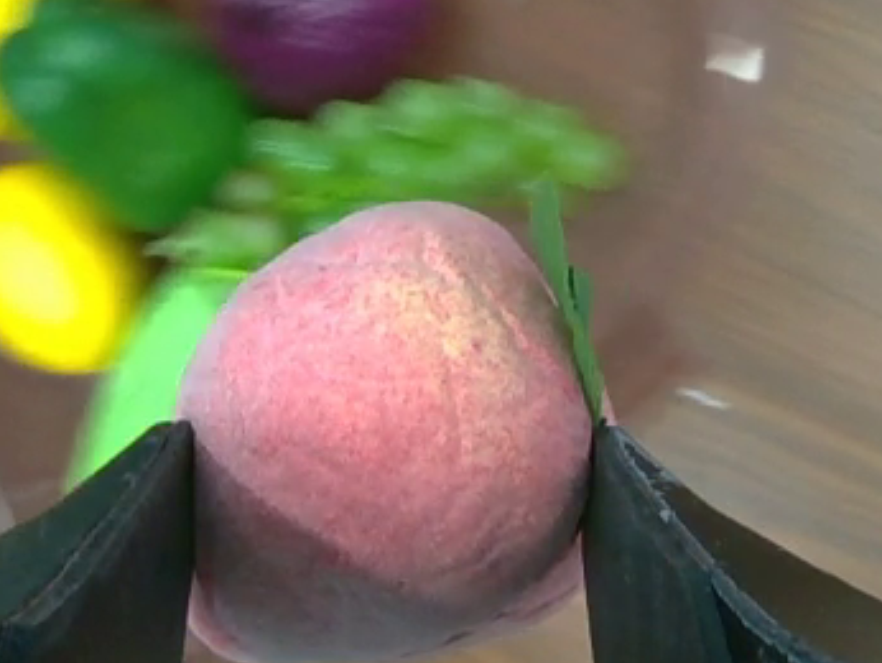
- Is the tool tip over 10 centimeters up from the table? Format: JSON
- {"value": true}
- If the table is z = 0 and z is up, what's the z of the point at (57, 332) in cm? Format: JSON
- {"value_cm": 5.0}
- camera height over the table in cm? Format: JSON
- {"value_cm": 36.3}
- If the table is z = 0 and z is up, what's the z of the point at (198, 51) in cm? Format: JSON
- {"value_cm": 5.2}
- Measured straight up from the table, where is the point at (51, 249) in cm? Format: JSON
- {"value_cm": 5.1}
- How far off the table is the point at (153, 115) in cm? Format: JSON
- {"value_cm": 6.9}
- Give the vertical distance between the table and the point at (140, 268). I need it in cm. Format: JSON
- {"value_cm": 3.0}
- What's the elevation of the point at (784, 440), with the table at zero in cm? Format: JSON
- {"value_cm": 0.0}
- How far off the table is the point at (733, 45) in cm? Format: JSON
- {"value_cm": 0.0}
